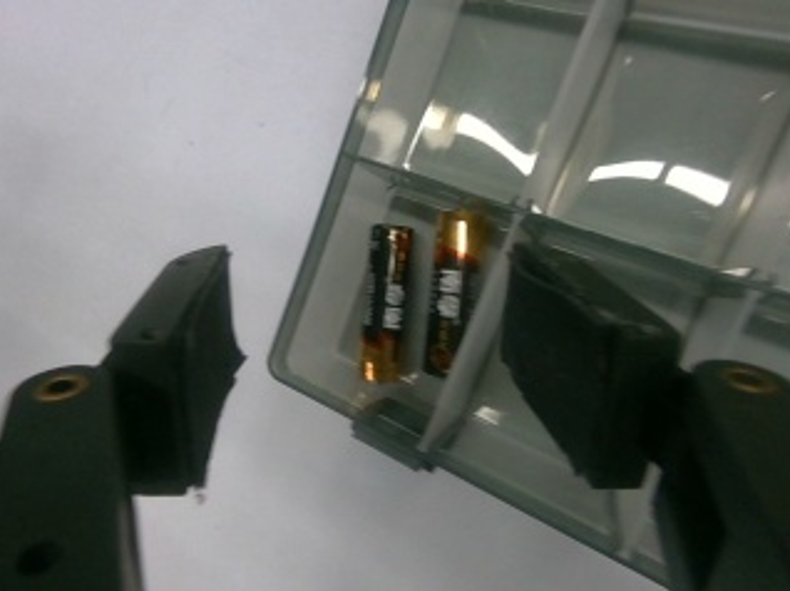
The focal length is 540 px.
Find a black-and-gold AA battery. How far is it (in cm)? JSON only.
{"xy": [391, 237], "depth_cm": 16.2}
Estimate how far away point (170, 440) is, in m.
0.08
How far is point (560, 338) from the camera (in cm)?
8.6
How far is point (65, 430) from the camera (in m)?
0.07
